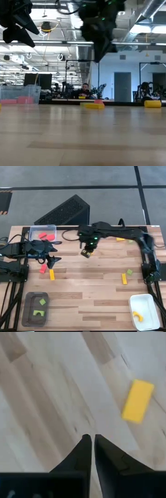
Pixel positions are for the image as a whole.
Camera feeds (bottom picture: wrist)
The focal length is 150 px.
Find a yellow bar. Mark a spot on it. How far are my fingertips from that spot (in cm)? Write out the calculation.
Where the fingertips would meet: pixel (92, 442), depth: about 10.9 cm
Yellow bar: pixel (137, 400), depth: about 21.9 cm
Forward = object depth - fingertip depth = 21.9 - 10.9 = 11.0 cm
Right of the fingertips: about 7.7 cm
Down from the fingertips: about -4.2 cm
Distance = sqrt(forward^2 + right^2 + down^2) = sqrt(11.0^2 + 7.7^2 + (-4.2)^2) = 14.1 cm
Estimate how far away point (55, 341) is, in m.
0.234
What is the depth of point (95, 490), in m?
0.272
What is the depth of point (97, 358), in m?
0.228
